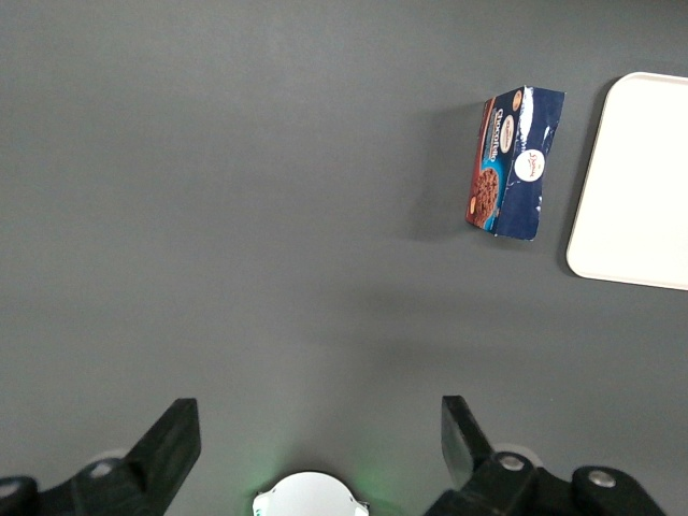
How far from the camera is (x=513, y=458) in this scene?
10.3 cm

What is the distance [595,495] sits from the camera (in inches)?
3.52

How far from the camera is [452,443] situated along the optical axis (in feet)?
0.433
